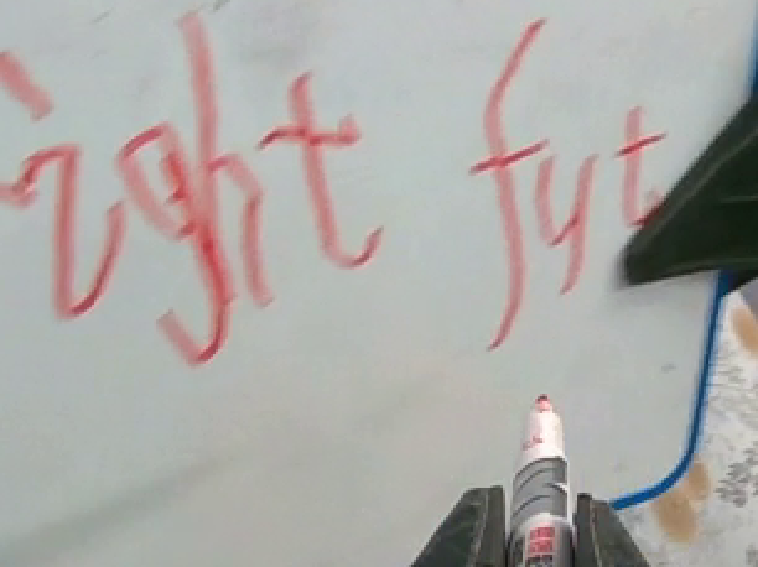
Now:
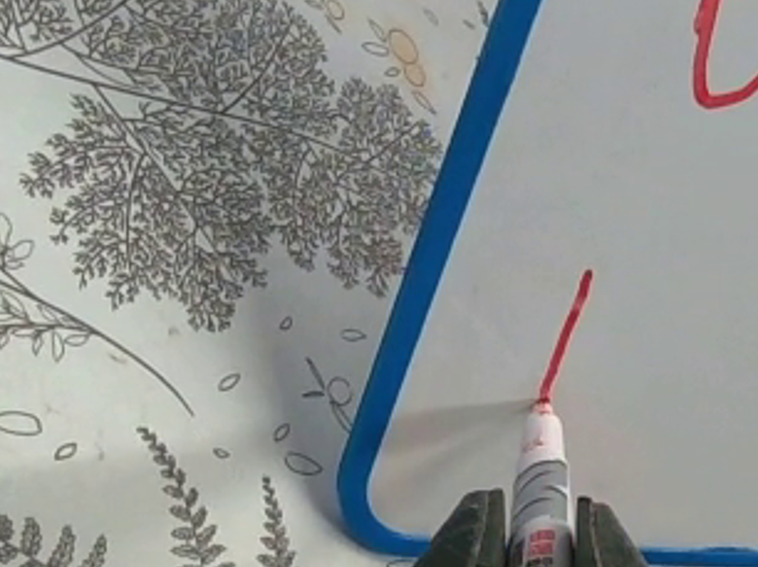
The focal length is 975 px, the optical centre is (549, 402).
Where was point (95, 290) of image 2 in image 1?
out of view
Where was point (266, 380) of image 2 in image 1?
out of view
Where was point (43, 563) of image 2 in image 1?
out of view
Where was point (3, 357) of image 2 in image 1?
out of view
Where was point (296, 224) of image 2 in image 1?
out of view
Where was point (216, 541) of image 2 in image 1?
out of view
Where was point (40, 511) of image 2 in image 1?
out of view
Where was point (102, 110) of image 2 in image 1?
out of view
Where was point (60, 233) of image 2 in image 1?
out of view
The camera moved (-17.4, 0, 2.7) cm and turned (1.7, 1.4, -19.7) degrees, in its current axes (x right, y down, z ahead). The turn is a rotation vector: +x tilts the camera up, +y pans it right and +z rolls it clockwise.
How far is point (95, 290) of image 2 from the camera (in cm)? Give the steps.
Match in image 1: out of view, so can't triangulate
Depth ≈ 17.3 cm
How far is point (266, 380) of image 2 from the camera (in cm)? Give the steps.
Match in image 1: out of view, so can't triangulate
Depth ≈ 20.0 cm
